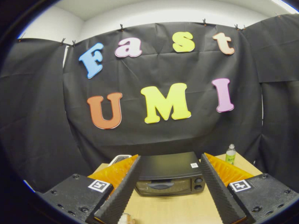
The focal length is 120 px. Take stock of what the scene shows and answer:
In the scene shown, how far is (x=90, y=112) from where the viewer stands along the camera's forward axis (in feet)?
3.071

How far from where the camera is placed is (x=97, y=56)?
0.954m

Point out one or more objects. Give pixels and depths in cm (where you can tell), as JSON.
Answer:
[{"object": "small bottle", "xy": [231, 154], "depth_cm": 51.2}, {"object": "light wooden tabletop", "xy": [173, 215]}, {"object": "toaster oven", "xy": [169, 174], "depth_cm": 43.8}]

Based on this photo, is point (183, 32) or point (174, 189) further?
point (183, 32)

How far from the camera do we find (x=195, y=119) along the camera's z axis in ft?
2.758

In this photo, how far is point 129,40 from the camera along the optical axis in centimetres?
93.6

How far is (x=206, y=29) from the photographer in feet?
2.890

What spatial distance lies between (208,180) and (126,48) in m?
1.153

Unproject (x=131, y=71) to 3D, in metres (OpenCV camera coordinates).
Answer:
(-0.157, -0.367, 0.919)

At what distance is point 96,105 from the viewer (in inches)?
36.30

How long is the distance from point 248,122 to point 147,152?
913mm

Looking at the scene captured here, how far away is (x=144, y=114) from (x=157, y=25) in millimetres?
1017

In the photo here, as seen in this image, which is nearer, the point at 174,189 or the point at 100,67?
the point at 174,189

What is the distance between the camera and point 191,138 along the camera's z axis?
830mm

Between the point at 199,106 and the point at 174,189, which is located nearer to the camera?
the point at 174,189

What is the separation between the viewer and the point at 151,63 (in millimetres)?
913

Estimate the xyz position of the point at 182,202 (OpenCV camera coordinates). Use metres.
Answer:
(0.120, 0.475, 0.385)

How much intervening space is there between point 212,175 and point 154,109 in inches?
31.73
